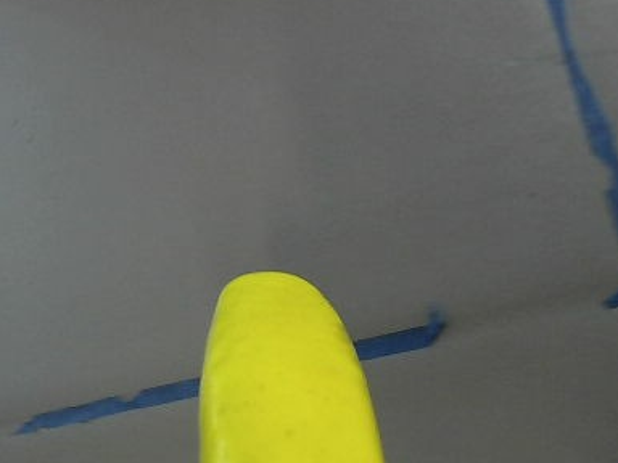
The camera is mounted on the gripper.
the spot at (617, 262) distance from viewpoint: 0.326 m
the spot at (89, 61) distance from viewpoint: 0.479 m
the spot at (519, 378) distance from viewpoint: 0.329 m
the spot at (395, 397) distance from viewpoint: 0.348 m
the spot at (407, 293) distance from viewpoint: 0.358 m
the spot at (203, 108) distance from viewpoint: 0.433 m
